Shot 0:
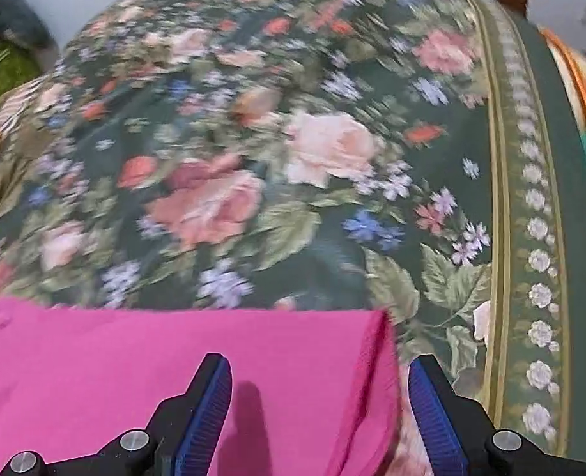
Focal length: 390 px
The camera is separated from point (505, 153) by 8 inches.
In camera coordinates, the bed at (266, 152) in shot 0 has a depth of 9 inches.
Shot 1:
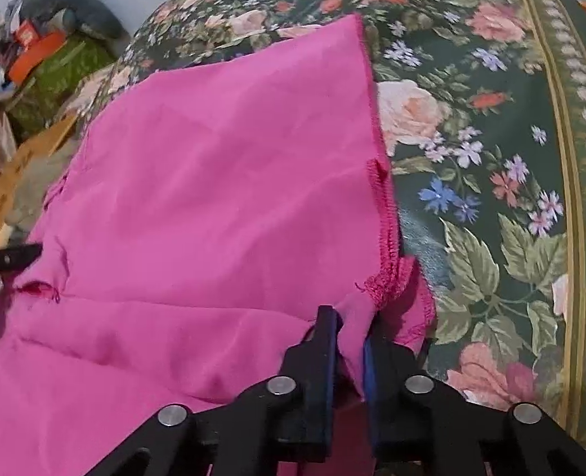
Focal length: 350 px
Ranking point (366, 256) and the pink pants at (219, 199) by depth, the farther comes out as the pink pants at (219, 199).
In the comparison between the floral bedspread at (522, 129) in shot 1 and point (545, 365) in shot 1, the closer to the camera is point (545, 365) in shot 1.
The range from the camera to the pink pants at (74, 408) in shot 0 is 6 inches.
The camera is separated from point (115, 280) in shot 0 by 8 inches.
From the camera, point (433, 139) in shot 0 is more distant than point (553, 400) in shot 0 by 4 inches.
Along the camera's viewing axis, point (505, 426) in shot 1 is 2 inches out.
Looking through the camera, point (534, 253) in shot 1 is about 5 inches away.
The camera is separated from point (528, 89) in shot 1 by 6 inches.
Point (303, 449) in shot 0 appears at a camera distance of 5 inches.
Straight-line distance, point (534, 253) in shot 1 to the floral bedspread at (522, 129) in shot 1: 3 inches.
